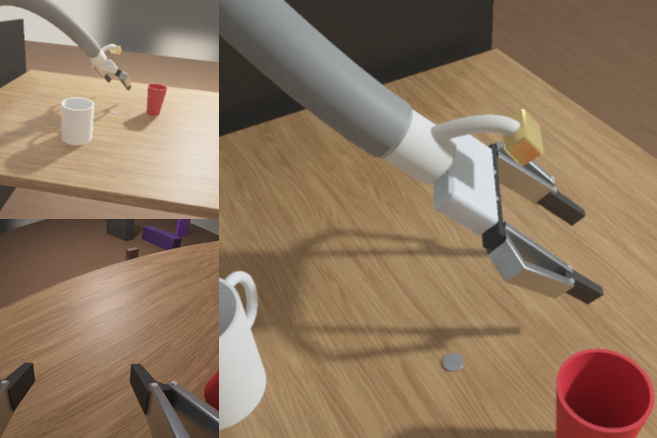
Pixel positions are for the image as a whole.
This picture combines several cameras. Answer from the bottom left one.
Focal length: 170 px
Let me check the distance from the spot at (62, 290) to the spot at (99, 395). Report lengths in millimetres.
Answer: 220
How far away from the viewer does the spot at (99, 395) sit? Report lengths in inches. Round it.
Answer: 7
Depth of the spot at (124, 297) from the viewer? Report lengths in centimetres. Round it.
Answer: 31
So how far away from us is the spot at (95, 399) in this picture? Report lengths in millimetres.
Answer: 185
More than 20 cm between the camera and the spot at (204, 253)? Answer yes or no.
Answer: Yes.
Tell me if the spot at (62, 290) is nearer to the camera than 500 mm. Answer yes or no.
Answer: Yes.
